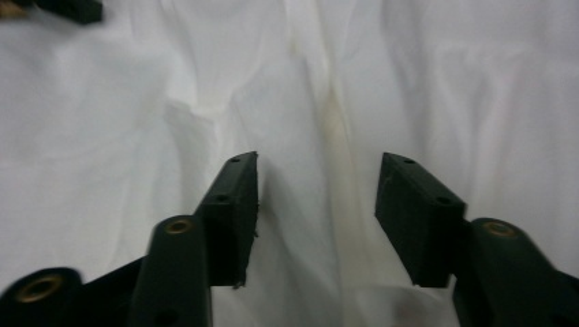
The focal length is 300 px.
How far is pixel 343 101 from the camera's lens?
7.11 inches

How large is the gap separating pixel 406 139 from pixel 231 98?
110 millimetres

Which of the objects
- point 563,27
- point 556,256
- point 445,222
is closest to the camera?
point 445,222

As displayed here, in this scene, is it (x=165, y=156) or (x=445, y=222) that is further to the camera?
(x=165, y=156)

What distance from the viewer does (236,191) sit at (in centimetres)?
8.1

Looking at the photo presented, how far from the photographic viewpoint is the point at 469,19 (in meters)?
0.19

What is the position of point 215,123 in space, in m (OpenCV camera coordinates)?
(-0.047, -0.025, 0.189)

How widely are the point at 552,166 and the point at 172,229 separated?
16.5 centimetres

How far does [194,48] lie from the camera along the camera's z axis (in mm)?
216

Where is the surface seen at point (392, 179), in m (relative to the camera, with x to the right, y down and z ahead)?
(0.033, 0.005, 0.095)

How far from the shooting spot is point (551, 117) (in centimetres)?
15.1

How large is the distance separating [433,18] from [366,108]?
84 mm

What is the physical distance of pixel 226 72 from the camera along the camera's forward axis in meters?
0.21

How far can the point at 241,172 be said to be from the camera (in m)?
0.09

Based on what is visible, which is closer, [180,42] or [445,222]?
[445,222]

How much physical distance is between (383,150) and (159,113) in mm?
145

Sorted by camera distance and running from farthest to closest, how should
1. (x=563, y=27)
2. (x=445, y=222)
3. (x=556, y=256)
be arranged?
1. (x=563, y=27)
2. (x=556, y=256)
3. (x=445, y=222)

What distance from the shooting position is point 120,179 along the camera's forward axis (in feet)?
0.61

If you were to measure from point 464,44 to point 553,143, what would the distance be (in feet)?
0.26

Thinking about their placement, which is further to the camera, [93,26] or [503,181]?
[93,26]

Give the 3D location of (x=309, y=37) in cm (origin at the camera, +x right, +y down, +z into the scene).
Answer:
(1.4, -8.7, 20.4)

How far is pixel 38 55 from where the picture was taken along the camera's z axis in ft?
0.76

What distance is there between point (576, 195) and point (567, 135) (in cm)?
3.2
